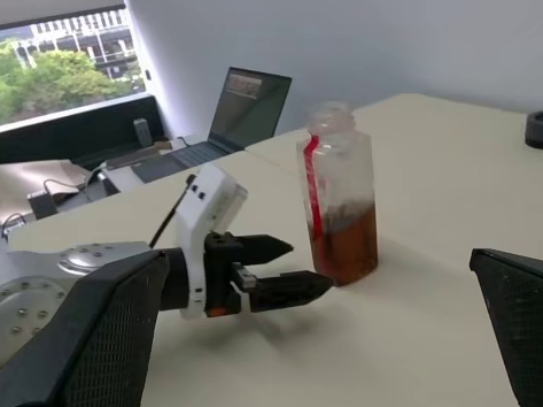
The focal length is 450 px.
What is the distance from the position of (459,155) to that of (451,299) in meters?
0.293

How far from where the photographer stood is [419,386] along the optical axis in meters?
0.293

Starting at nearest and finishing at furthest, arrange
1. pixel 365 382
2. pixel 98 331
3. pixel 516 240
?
pixel 98 331 < pixel 365 382 < pixel 516 240

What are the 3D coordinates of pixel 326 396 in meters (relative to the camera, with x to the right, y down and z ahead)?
(0.037, 0.129, 0.299)

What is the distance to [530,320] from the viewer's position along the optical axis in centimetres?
7.9

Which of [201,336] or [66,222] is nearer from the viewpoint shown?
[201,336]

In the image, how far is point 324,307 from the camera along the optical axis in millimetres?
379

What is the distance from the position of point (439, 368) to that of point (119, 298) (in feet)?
0.931

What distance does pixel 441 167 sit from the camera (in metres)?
0.576

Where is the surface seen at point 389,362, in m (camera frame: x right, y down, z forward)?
(0.083, 0.112, 0.315)

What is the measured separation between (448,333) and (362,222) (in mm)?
105

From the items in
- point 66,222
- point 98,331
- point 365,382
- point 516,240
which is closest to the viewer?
point 98,331

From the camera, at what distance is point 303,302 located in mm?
342

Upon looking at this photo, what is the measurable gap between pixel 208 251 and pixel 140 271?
0.245 meters

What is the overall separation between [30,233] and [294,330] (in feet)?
1.469

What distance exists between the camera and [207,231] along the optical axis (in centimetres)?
31.7

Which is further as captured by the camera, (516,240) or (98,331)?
(516,240)

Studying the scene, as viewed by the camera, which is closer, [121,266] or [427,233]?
[121,266]

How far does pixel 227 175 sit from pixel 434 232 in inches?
9.44

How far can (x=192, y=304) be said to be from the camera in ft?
1.076

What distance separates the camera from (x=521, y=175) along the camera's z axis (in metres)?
0.526

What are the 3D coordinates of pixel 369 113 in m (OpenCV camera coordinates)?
(0.173, -0.160, 0.814)

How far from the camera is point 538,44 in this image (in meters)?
0.659
